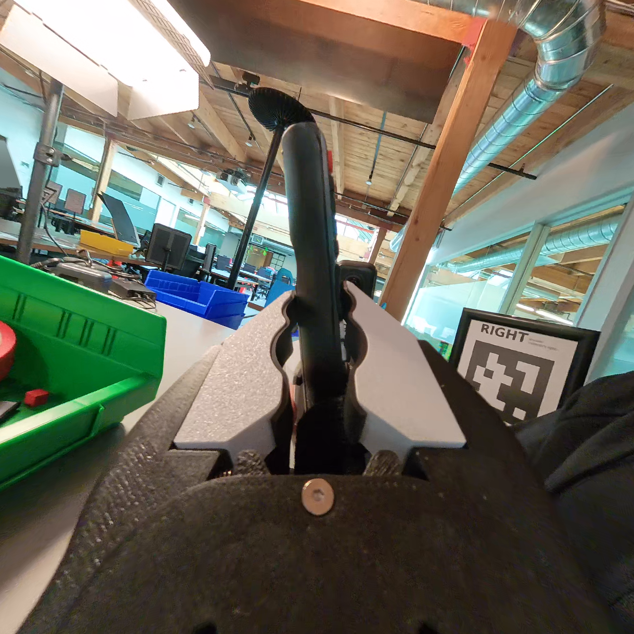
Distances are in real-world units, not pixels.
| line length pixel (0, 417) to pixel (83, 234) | 250 centimetres |
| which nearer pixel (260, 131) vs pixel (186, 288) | pixel (186, 288) |
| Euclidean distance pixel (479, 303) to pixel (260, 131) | 450 centimetres |
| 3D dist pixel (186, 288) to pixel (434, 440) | 103 centimetres |
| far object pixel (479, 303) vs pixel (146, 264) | pixel (479, 303) |
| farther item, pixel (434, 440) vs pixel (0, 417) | pixel (0, 417) |
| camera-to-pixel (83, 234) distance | 203 centimetres |
